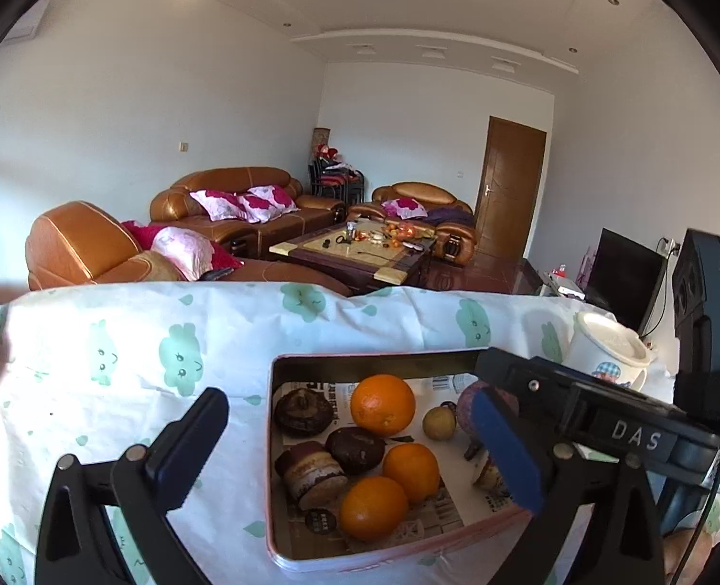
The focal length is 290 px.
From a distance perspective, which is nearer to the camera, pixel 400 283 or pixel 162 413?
pixel 162 413

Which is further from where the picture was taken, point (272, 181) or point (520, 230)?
point (520, 230)

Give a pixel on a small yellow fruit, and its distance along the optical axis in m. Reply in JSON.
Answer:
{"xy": [439, 423], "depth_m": 0.195}

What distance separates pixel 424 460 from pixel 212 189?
2.763 metres

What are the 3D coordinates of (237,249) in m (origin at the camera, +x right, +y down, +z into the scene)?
(-0.878, -0.317, 1.965)

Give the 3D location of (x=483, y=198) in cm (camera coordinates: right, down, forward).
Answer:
(182.1, -138.7, 387.7)

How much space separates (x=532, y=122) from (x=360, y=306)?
4640 mm

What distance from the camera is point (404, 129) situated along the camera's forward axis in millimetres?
3813

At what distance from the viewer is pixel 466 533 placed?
98 millimetres

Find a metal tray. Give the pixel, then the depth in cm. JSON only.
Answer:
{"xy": [358, 362], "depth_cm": 22.6}

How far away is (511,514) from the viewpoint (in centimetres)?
10.5

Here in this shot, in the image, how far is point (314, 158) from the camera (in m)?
4.077

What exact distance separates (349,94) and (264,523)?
492.7 centimetres

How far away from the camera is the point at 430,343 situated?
0.867 feet

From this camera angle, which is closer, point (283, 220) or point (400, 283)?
point (400, 283)

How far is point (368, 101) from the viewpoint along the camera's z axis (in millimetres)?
3799

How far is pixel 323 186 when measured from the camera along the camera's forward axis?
387.0cm

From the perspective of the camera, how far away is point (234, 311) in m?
0.237

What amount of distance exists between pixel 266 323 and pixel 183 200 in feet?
7.723
